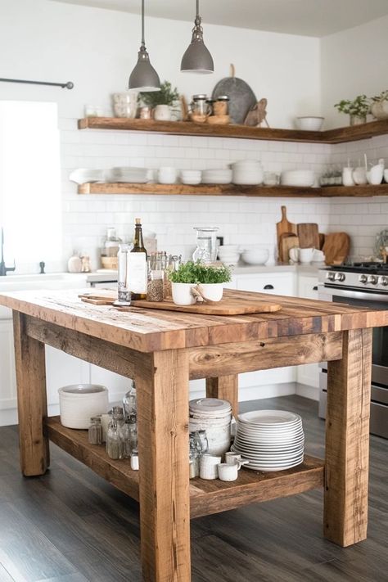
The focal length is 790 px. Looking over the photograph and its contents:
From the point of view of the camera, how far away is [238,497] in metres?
3.30

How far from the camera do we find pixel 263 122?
23.1 feet

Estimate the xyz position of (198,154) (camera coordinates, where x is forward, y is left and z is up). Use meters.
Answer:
(6.73, -0.04, 1.17)

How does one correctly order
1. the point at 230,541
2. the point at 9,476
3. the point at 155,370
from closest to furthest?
the point at 155,370, the point at 230,541, the point at 9,476

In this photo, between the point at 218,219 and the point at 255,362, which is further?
the point at 218,219

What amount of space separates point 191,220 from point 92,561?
3843 mm

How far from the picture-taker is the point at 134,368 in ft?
10.0

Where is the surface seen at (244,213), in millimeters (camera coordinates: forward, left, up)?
(6973, -446, 688)

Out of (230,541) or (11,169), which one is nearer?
(230,541)

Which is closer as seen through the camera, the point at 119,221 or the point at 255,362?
the point at 255,362

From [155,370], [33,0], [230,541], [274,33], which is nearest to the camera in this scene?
[155,370]

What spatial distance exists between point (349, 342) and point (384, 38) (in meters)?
4.03

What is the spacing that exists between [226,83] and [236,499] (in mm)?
4387

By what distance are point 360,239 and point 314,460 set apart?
367 centimetres

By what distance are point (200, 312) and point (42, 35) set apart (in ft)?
11.6

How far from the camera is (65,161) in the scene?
6.16 m

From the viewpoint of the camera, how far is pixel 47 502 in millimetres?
4031

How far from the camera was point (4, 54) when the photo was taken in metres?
5.87

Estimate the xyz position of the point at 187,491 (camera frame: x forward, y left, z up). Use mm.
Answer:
(2996, 26, -763)

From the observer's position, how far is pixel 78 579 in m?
3.15

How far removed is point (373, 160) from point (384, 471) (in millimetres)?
3152

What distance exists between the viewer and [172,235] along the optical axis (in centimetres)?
662

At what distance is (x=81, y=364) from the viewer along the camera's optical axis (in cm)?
557
